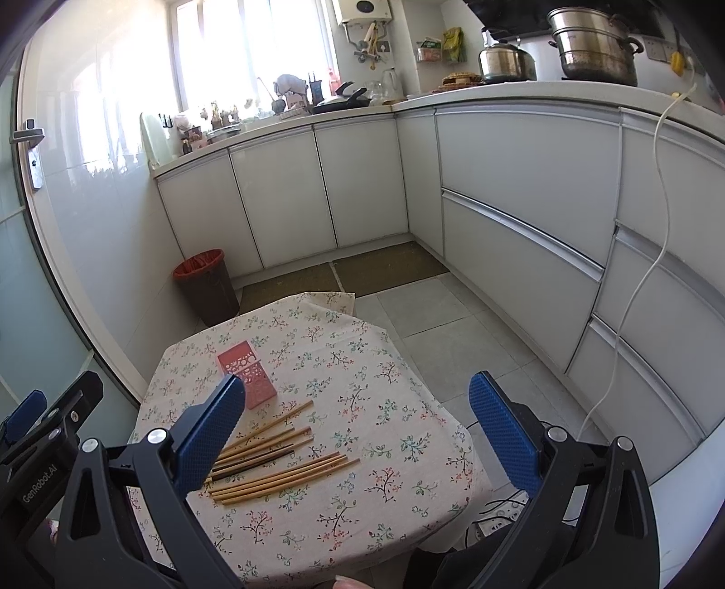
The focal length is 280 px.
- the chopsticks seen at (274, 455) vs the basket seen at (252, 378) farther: basket
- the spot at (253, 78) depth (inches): 52.5
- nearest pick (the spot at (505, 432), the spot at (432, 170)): spot at (505, 432)
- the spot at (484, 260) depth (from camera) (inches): 34.7
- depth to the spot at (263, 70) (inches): 52.1
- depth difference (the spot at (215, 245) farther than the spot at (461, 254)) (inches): 9.5
